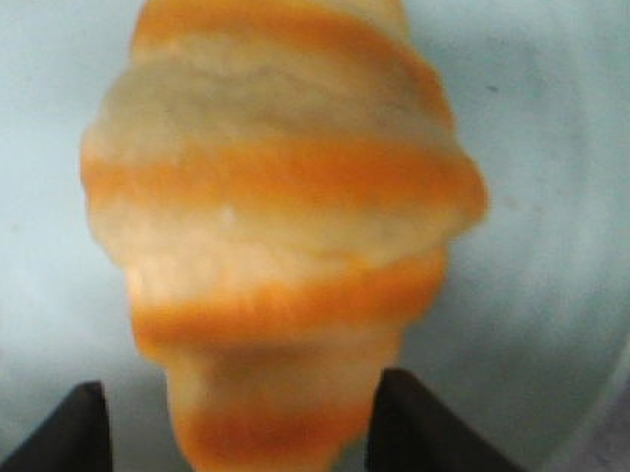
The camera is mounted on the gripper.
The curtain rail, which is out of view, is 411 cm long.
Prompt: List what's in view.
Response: A banded bread-like roll, a pale bluish-grey surface and two dark gripper fingertips are in view.

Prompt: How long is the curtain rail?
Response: The curtain rail is 411 cm long.

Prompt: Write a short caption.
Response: A blurry close-up of a spiral-shaped, orange-and-cream item on a pale surface, with dark gripper tips below.

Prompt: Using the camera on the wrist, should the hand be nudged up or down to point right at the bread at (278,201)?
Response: up

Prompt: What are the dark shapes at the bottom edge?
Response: The gripper's fingertips

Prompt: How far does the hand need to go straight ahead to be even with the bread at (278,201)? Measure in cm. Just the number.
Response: 2.2

